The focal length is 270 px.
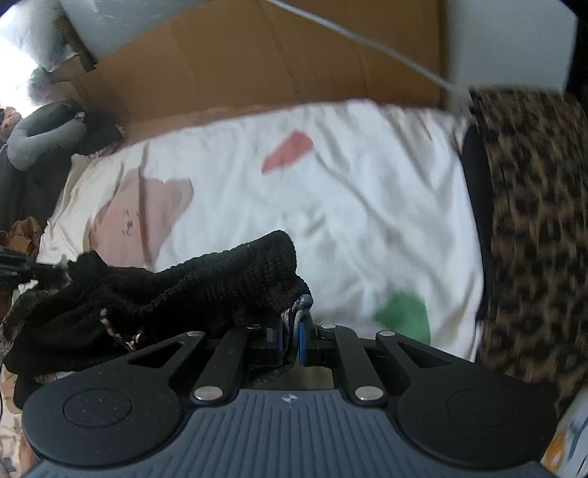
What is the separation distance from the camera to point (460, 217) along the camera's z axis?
216 millimetres

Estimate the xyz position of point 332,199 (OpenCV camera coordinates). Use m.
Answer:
(0.041, -0.050, 0.274)

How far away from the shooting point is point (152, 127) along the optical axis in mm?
554

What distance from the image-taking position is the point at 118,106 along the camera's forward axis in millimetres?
585

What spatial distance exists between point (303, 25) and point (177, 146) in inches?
11.18

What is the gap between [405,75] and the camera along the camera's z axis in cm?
28.8

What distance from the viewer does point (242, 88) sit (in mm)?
425

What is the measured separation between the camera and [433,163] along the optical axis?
255mm

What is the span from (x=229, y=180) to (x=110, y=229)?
0.215 m

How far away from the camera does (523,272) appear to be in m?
0.142

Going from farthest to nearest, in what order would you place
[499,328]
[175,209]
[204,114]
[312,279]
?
[204,114] → [175,209] → [312,279] → [499,328]

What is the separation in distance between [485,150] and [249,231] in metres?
0.247

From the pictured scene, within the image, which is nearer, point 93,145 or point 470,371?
point 470,371

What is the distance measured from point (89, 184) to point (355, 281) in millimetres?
570

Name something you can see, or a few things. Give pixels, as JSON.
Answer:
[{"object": "leopard-print cushion", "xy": [532, 227]}]

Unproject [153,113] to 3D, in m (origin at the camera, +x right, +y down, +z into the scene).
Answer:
(-0.349, -0.343, 0.572)

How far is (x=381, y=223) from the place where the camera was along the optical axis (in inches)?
9.61

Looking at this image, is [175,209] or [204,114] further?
[204,114]
